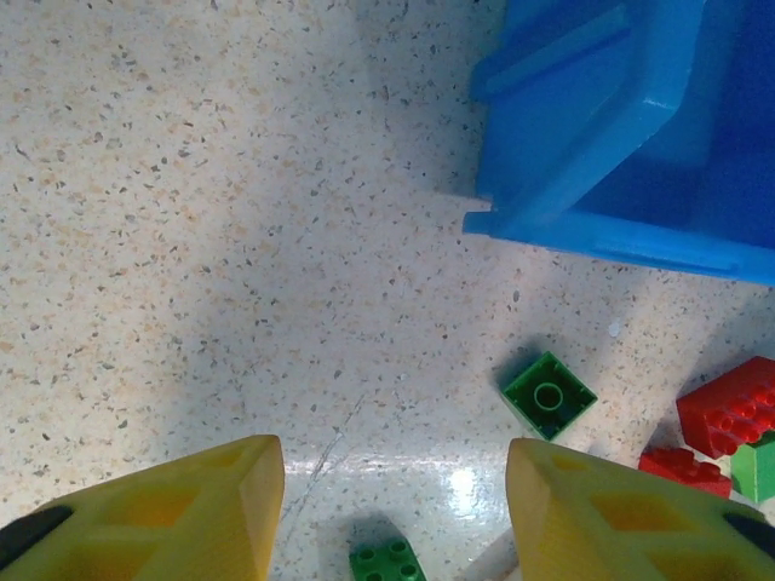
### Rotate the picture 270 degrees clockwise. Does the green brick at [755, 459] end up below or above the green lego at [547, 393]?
above

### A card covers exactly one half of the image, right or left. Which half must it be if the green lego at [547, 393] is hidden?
right

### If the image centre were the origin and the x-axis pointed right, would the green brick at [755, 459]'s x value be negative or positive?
positive

